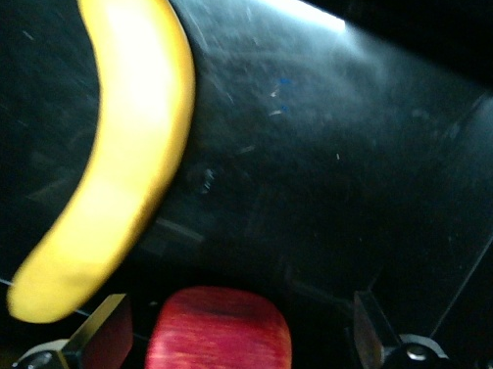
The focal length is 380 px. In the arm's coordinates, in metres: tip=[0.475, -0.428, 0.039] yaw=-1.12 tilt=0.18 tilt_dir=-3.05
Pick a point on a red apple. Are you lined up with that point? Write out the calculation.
Red apple: at (219, 338)
Where the gripper would land: (255, 249)
Error right in the image ≈ -0.013 m
Error up in the image ≈ -0.019 m
Image right, in the arm's axes = (cos(yaw), sin(yaw)) = (cos(-1.12), sin(-1.12)) = (0.436, -0.900)
Image up, in the arm's axes = (-sin(yaw), cos(yaw)) = (0.900, 0.436)
Move = error right × image right + error up × image up = -0.013 × (0.436, -0.900) + (-0.019) × (0.900, 0.436) = (-0.023, 0.003) m
New position = tip + move = (0.475, -0.428) + (-0.023, 0.003) = (0.452, -0.425) m
Length of the move = √((-0.023)² + 0.003²) = 0.023 m
Lined up (within 0.02 m)? 0.023 ≥ 0.02, so no
